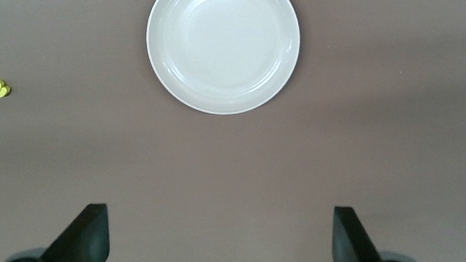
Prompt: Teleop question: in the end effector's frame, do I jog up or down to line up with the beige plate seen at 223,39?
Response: Up.

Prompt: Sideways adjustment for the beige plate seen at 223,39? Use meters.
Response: Left 0.020 m.

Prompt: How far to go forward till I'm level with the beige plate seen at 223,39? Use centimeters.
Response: Around 36.1 cm.

